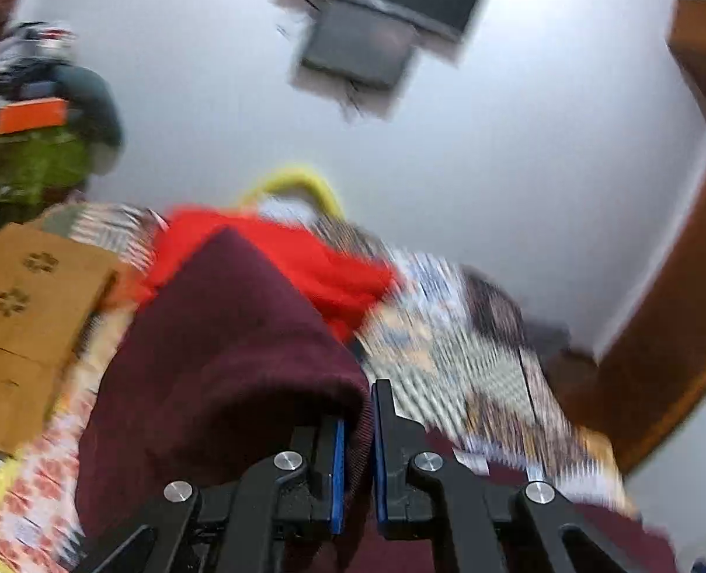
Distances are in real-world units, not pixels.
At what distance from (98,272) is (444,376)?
0.669 metres

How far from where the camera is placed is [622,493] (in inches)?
15.15

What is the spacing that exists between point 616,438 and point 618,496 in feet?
5.153

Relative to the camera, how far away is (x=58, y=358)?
396 millimetres

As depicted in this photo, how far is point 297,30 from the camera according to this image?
3.550 feet

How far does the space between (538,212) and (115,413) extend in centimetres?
176.4

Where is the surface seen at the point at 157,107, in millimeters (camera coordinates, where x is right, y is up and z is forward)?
(-798, 740, 1172)

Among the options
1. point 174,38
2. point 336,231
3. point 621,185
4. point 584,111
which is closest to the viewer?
point 336,231

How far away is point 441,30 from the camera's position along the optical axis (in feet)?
3.455

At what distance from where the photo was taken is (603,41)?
41.43 inches

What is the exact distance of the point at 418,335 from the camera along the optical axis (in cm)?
61.8

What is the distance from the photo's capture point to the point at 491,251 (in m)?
1.635

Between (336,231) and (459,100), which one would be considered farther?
(459,100)

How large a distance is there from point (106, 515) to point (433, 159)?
1.495m

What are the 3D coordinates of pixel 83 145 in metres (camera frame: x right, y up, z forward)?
(-1.130, 0.605, 1.100)

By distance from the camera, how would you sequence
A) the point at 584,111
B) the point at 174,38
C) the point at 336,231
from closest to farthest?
the point at 336,231 < the point at 174,38 < the point at 584,111

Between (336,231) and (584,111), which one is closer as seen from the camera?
(336,231)

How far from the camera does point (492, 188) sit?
1.465 m

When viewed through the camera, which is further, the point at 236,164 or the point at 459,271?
the point at 236,164

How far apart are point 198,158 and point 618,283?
237.0 cm

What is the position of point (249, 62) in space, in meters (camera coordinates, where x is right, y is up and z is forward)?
(-0.398, 0.857, 1.134)

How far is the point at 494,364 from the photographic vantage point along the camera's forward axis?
0.673m

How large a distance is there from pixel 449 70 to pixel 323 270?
4.154ft
